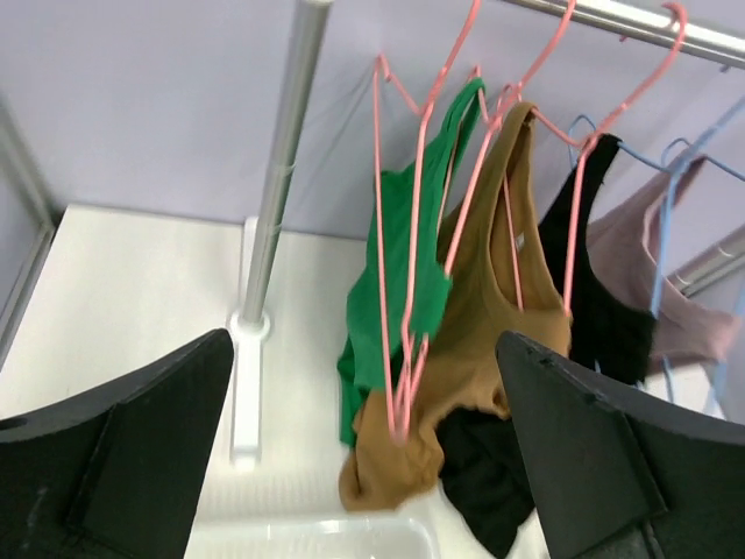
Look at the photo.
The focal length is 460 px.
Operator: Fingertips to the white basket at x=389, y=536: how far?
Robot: 39.9 centimeters.
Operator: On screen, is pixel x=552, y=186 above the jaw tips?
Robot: Yes.
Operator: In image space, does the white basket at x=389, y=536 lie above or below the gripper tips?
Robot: Below.
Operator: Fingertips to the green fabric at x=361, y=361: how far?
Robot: 38.5 centimeters.
